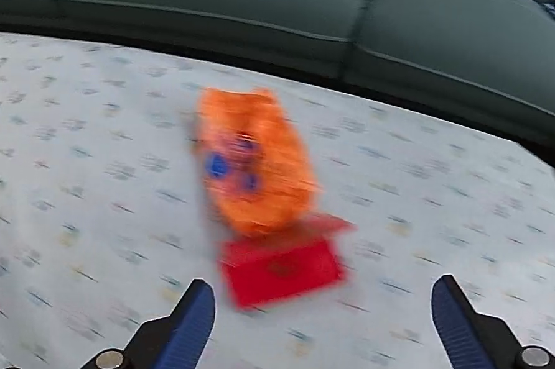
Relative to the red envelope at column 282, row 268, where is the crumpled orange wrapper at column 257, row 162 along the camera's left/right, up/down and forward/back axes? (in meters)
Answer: 0.024 m left, 0.080 m up and 0.036 m forward
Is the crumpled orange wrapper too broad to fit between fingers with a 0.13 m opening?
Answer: no
